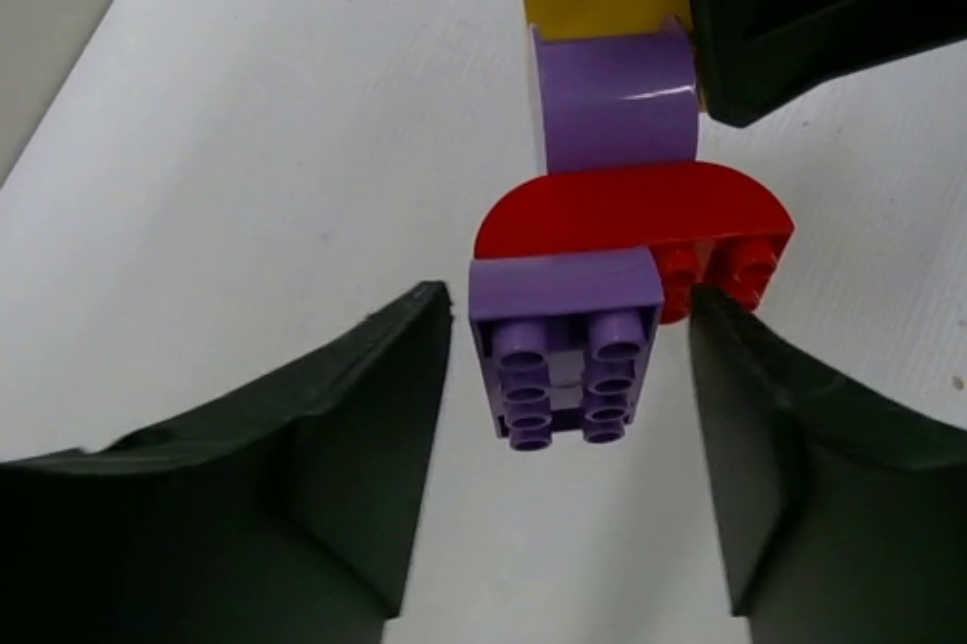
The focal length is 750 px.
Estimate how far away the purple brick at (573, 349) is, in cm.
13.2
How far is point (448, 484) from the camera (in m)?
0.330
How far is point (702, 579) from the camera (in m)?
0.302
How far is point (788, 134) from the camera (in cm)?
33.6
